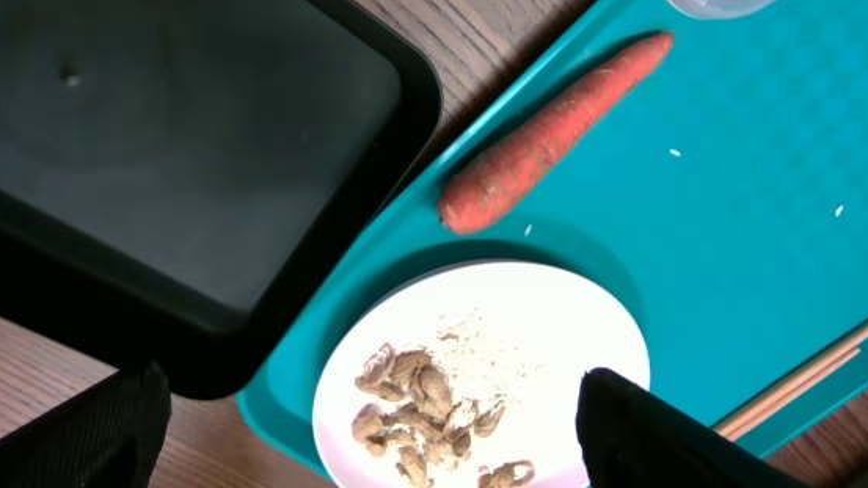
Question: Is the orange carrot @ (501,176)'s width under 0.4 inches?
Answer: no

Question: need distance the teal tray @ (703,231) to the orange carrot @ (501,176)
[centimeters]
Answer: Just about 13.4 centimeters.

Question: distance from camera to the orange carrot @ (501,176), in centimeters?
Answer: 22.1 centimeters from the camera.

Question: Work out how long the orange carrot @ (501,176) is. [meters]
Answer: close to 0.129 meters

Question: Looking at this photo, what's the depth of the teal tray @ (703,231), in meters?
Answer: The camera is 0.271 meters from the teal tray @ (703,231).

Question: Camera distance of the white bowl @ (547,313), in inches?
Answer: It's 10.6 inches away.

